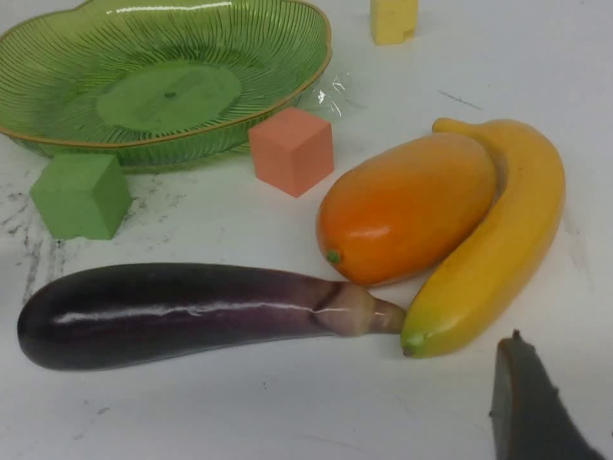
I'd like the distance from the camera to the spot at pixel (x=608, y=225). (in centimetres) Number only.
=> 31.1
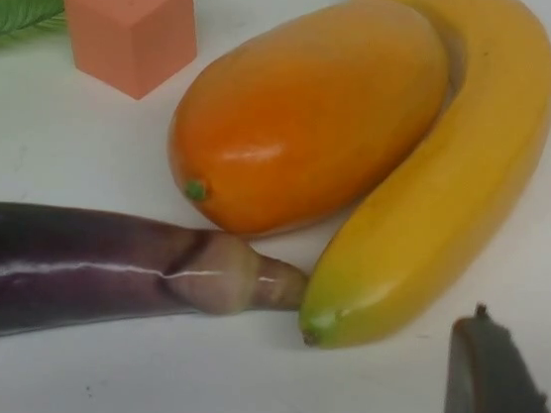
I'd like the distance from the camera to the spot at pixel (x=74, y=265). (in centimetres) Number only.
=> 24.4
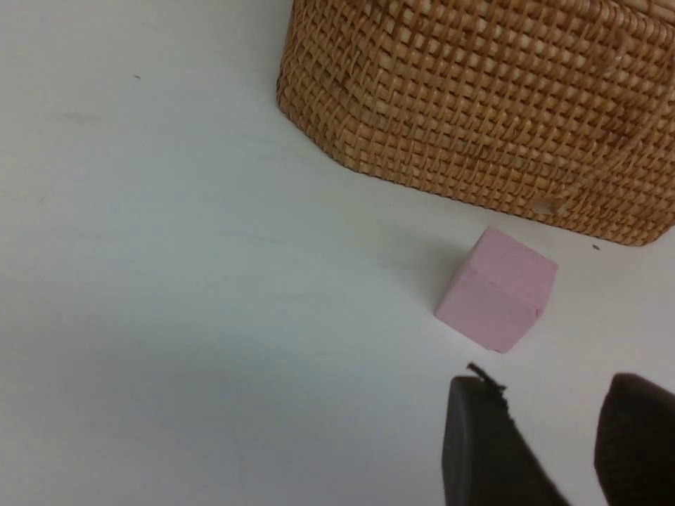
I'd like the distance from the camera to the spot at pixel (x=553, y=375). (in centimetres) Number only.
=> 28.4
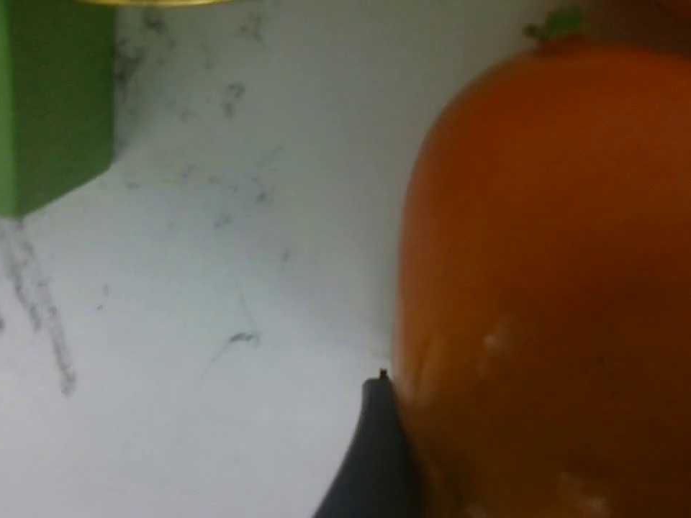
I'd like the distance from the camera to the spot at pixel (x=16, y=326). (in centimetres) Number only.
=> 15.0
